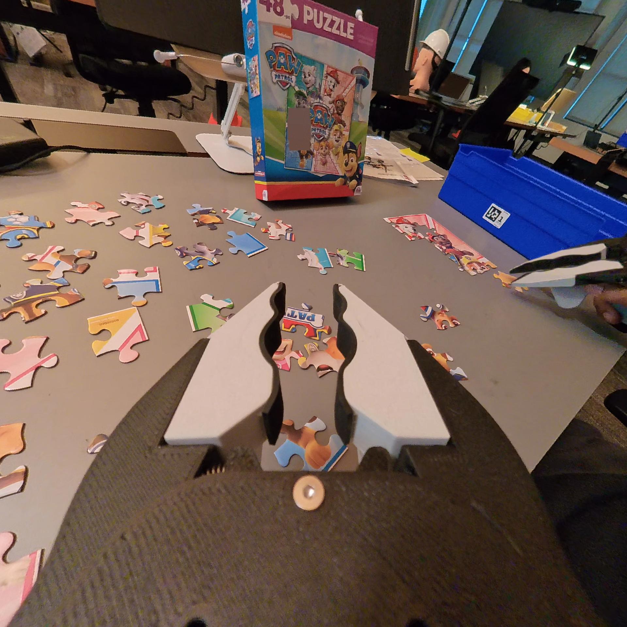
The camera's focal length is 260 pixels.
**Question:** In the actual world, the point at (571, 451) is how far from the point at (570, 369)? (Unit: m) Reply in plain English.
**Answer:** The distance separating the point at (571, 451) and the point at (570, 369) is roughly 0.088 m.

**Question:** Does the point at (377, 293) appear deeper in the image than the point at (74, 278)? Reply YES or NO.
**Answer:** YES

**Question:** Tell me the distance from the camera to the point at (402, 245). (Unit: m) Reply in plain English.
**Answer:** Relative to the camera, the point at (402, 245) sits at a depth of 0.407 m.

**Question:** How much is the distance from the point at (546, 523) to the point at (402, 245)? (Unit: m) Reply in plain English.
**Answer:** The point at (546, 523) and the point at (402, 245) are 0.396 m apart.

**Question:** Estimate depth: the point at (8, 171). (Unit: m) Reply in plain English.
**Answer:** The range from the camera to the point at (8, 171) is 0.297 m.

**Question:** Determine whether the point at (546, 523) or the point at (571, 451) is closer to the camera. Reply in plain English.
**Answer:** In the comparison between the point at (546, 523) and the point at (571, 451), the closer to the camera is the point at (546, 523).

**Question:** Report the depth value at the point at (570, 369). (Unit: m) Reply in plain English.
**Answer:** In this image, the depth of the point at (570, 369) is roughly 0.303 m.

**Question:** The point at (377, 293) and the point at (74, 278): distance? (Unit: m) Reply in plain English.
**Answer:** The distance separating the point at (377, 293) and the point at (74, 278) is roughly 0.298 m.

